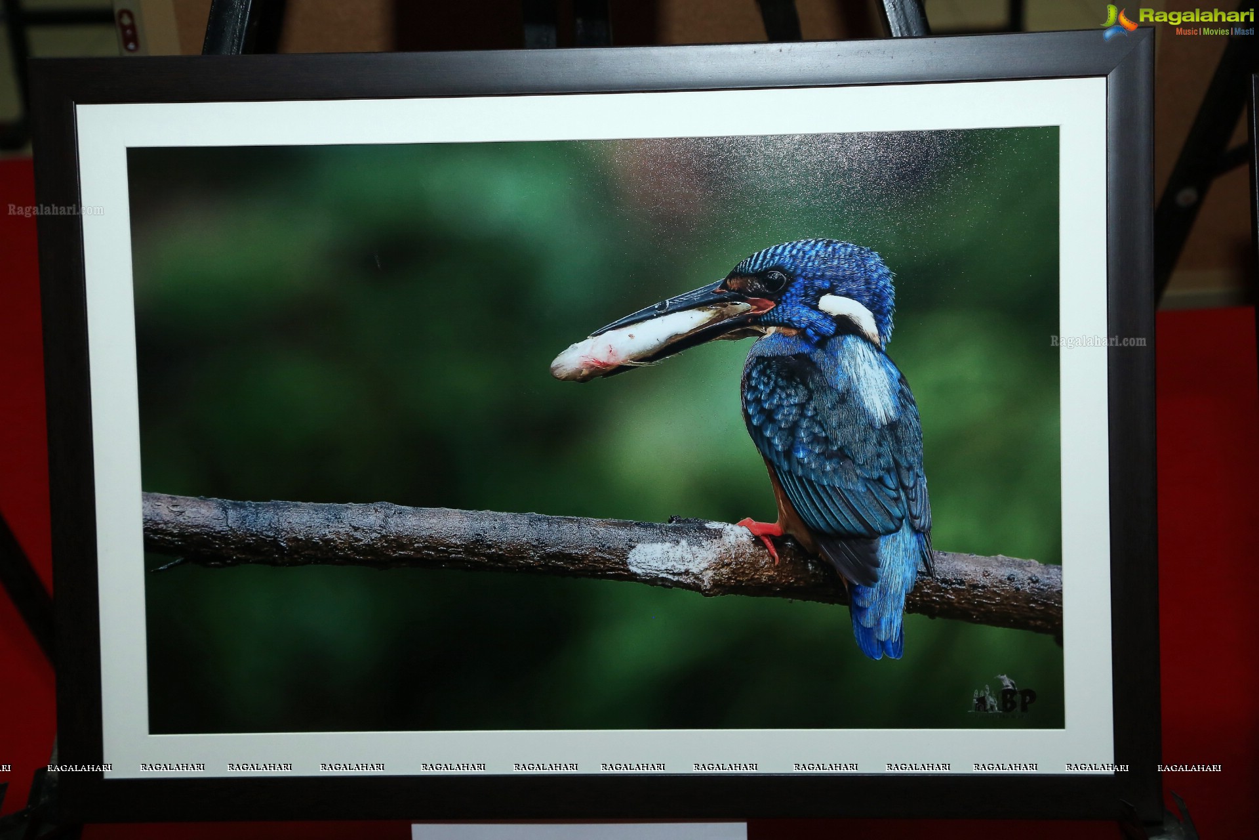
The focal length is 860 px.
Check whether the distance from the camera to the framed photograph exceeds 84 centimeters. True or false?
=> False.
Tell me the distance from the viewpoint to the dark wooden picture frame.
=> 42.5 centimeters.
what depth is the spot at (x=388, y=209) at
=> 43.3 centimeters.
